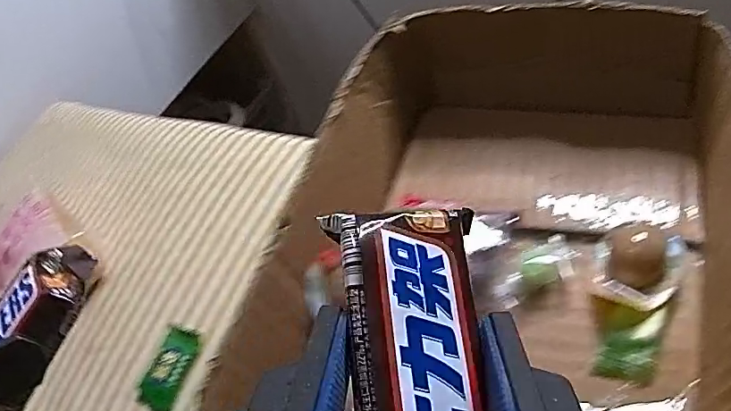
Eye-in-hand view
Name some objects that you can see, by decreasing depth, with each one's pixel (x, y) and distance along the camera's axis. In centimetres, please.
1. brown round snack: [637, 259]; 20.6 cm
2. green candy packet: [630, 354]; 19.3 cm

